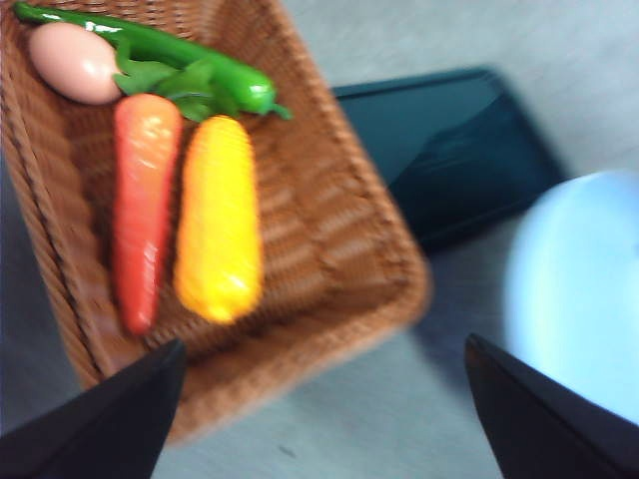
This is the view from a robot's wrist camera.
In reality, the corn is 4.6 cm wide.
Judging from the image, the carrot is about 14.1 cm long.
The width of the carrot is 3.3 cm.
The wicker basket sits 32.2 cm from the camera.
